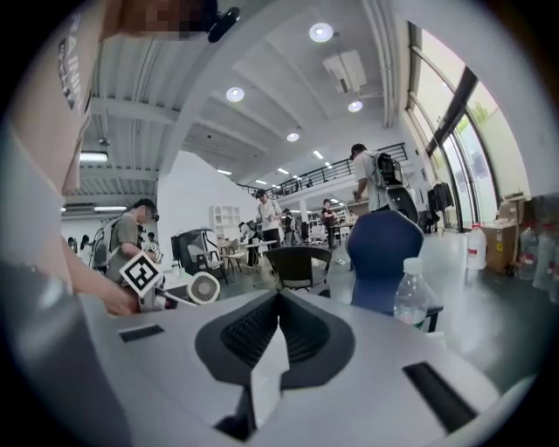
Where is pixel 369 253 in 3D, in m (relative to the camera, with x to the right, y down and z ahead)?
(0.516, 0.171, 0.680)

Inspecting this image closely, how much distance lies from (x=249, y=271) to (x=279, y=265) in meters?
2.251

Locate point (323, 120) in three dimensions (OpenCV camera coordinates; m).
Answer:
(2.167, -5.407, 5.648)

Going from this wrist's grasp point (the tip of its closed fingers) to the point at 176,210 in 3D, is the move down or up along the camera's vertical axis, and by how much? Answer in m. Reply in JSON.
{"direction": "up", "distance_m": 0.399}

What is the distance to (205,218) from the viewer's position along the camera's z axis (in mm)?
3582

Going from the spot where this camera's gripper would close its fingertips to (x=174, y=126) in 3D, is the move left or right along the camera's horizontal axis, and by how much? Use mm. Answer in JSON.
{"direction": "left", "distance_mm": 1486}

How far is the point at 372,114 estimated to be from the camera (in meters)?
4.150

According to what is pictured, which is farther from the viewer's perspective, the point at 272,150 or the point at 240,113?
the point at 272,150

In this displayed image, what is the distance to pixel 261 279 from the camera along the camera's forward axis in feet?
7.506

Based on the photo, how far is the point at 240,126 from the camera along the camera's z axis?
215.26 inches

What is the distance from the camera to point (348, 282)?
1624 millimetres

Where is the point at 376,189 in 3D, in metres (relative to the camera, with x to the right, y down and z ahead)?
(1.059, -0.401, 1.274)

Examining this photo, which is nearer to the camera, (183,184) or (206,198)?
(183,184)

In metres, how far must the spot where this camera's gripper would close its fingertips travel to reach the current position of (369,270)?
0.811

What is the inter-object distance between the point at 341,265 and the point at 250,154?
804.3cm

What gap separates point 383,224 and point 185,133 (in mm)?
2530

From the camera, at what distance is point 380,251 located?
2.137 ft

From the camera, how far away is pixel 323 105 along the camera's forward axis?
448.0 centimetres

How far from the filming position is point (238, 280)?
7.620ft

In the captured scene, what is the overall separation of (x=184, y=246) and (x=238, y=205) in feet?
9.116

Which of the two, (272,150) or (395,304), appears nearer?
(395,304)

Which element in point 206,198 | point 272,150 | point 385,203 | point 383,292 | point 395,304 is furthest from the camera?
point 272,150

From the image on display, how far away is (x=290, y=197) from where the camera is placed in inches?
279.55

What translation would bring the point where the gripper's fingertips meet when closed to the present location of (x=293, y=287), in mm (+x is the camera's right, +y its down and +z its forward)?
(92, 433, 847)

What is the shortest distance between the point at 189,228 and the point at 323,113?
24.370ft

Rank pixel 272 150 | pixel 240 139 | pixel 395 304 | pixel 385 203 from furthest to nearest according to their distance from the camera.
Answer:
pixel 272 150 → pixel 240 139 → pixel 385 203 → pixel 395 304

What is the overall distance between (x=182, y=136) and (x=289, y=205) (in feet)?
20.856
